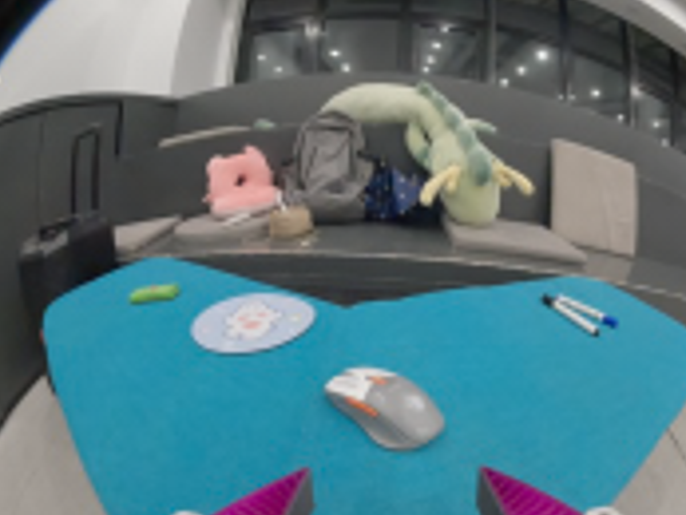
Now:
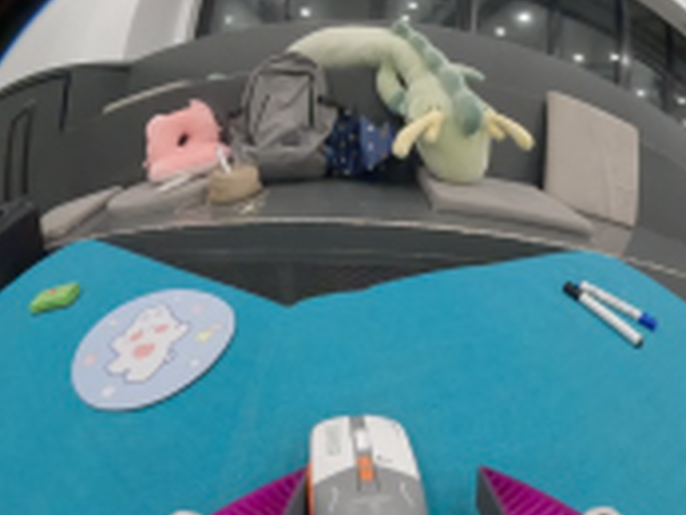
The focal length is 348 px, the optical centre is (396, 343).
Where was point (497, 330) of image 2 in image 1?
[486, 322]
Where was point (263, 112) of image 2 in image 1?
[312, 163]
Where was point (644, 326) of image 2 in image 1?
[606, 325]
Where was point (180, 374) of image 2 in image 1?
[283, 335]
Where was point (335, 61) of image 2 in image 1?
[369, 117]
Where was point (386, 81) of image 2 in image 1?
[413, 137]
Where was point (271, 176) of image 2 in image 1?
[321, 218]
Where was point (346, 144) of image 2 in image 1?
[382, 193]
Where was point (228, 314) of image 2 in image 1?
[308, 309]
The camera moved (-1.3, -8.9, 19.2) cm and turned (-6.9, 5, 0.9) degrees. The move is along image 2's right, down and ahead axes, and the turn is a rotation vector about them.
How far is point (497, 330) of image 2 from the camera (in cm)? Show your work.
Same point in image 1: (486, 322)
Lens distortion: small
With the camera's turn undone = (486, 322) rotated by (6.9, -5, -0.9) degrees = (455, 279)
Disparity in y = 279 - 330 = -51 px
Pixels from centre = 279 - 343 = -64 px
Depth = (focal length * move down - pixels from centre * move ahead) / disparity = (348 * (-8.9) - (-64) * 19.2) / (-51) = (-3097.2 - (-1228.8)) / (-51) = -1868.4 / (-51) = 36.6 cm
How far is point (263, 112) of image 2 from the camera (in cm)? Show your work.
Same point in image 1: (312, 163)
Lens distortion: too large to triangulate
Depth by eye: about 80.7 cm
